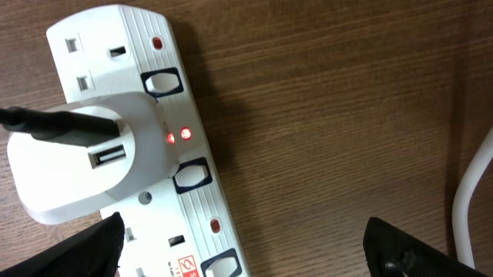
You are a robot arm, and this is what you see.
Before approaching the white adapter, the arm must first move 3 inches left and 1 inch up.
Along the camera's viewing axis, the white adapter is 4 inches out.
